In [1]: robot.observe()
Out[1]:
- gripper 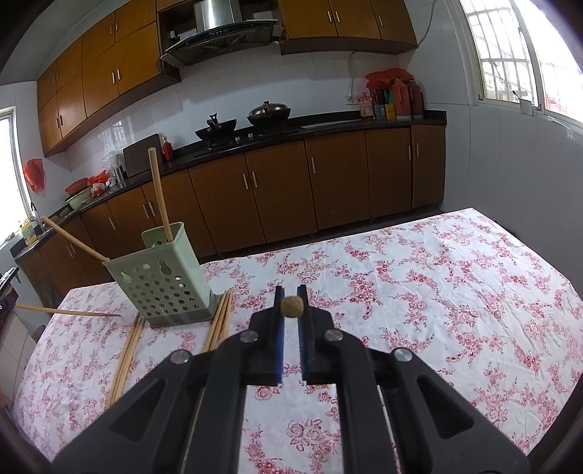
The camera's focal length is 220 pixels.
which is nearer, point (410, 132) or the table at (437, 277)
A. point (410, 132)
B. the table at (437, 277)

B. the table at (437, 277)

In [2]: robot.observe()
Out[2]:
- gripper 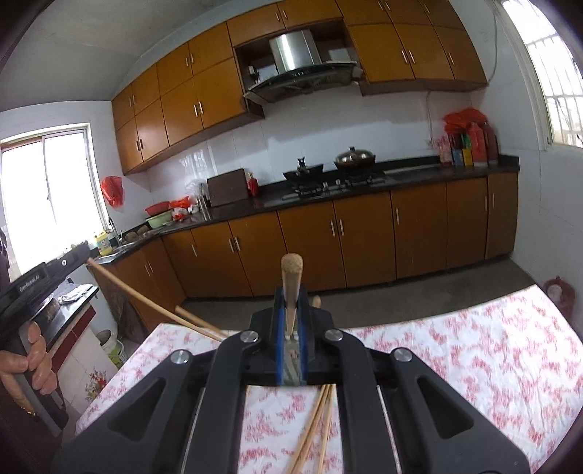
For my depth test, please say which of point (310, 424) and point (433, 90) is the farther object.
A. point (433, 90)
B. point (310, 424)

A. point (433, 90)

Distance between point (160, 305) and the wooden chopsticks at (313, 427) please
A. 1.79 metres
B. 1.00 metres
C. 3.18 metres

A. 1.79 metres

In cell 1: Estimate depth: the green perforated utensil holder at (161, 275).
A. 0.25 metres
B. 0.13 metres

A. 0.25 metres

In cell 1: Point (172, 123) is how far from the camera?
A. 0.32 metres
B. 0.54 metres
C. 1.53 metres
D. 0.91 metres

C. 1.53 metres

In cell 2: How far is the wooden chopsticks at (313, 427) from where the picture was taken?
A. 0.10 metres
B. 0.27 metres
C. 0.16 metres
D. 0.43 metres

B. 0.27 metres

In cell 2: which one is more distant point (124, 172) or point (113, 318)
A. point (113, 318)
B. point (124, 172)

B. point (124, 172)

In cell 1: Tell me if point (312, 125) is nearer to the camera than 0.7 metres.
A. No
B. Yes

A. No

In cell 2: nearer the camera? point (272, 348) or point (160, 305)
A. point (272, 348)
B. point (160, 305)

A. point (272, 348)

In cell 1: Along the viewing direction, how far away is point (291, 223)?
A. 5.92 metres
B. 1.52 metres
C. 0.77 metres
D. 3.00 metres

B. 1.52 metres

